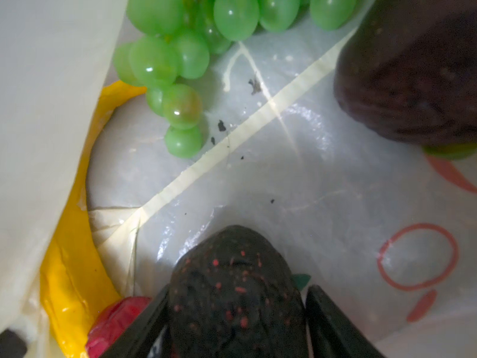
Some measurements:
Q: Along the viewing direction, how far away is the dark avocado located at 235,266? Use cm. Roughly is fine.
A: 8 centimeters or so.
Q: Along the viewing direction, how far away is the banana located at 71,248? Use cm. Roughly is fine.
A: 11 centimeters or so.
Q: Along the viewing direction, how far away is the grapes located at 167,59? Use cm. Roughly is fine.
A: 8 centimeters or so.
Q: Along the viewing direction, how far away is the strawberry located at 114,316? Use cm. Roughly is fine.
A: 10 centimeters or so.
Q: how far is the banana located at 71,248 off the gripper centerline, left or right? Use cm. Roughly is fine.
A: It comes to 10 centimeters to the left.
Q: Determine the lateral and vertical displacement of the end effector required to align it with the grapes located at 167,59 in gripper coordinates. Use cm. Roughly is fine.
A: You'd move 3 centimeters to the left and 9 centimeters up.
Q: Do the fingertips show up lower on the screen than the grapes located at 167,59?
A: Yes.
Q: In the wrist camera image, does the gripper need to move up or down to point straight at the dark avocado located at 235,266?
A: Up, toward the dark avocado located at 235,266.
